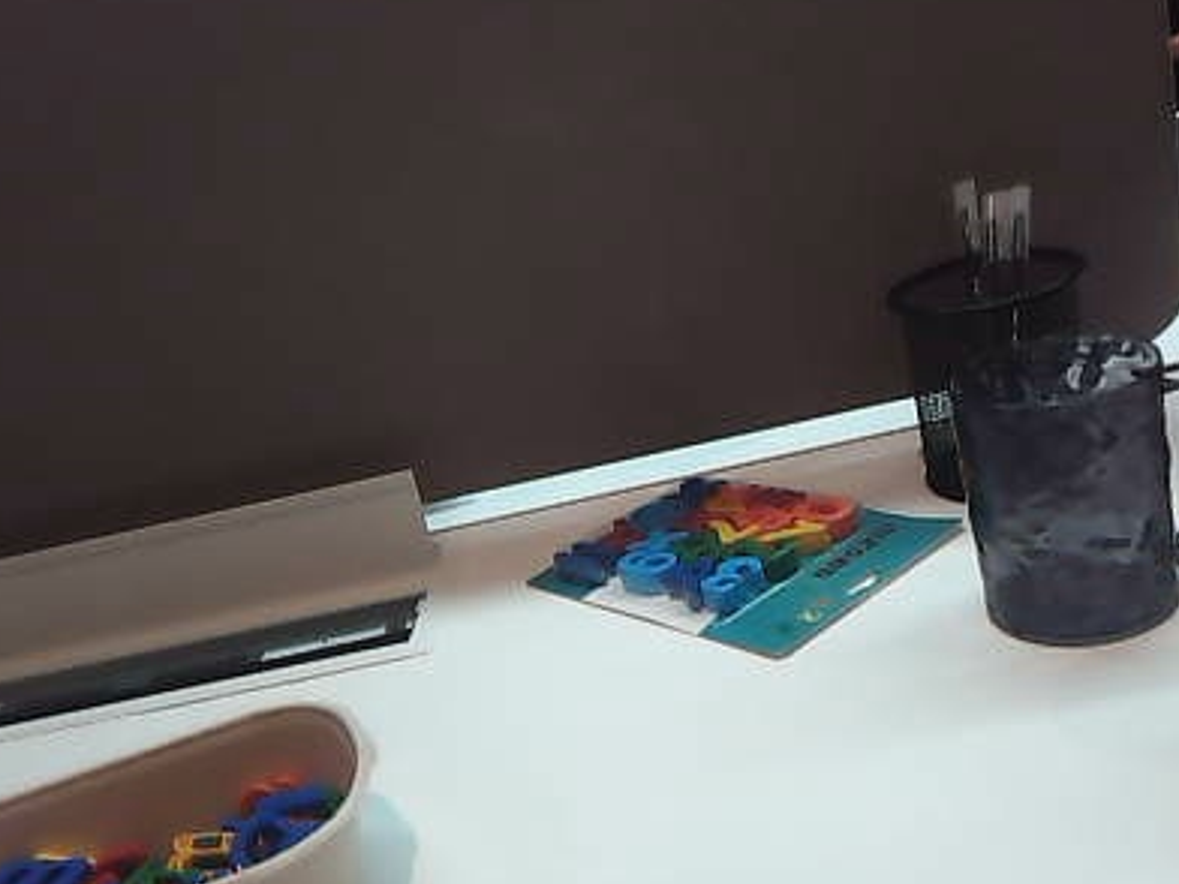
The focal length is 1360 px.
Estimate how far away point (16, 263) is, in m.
0.711
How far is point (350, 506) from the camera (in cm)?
72.6
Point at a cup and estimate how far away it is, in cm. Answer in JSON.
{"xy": [1057, 416], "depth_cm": 48.0}
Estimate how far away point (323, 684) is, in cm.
63.6
